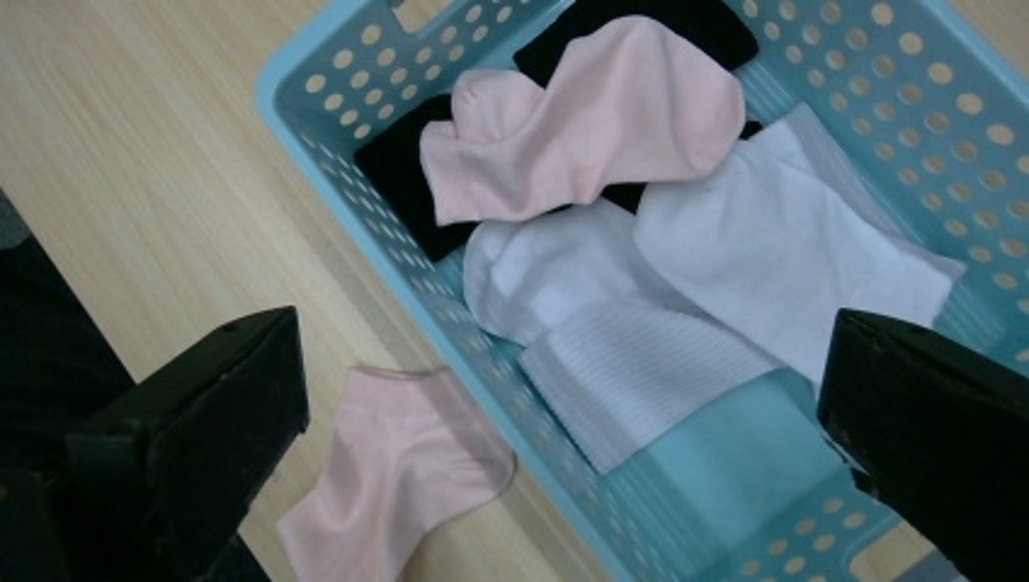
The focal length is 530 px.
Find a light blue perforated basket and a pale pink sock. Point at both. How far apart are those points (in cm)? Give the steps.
Light blue perforated basket: pixel (731, 505), depth ≈ 24.9 cm
Pale pink sock: pixel (634, 117), depth ≈ 22.9 cm
Offset across the image ≈ 18.5 cm
Depth offset = 24.9 - 22.9 = 2.0 cm
Distance = √(offset across the image² + depth offset²) = √(18.5² + 2.0²) = 18.6 cm
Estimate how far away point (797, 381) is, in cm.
25.0
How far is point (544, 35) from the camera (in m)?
0.262
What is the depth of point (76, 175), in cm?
29.6
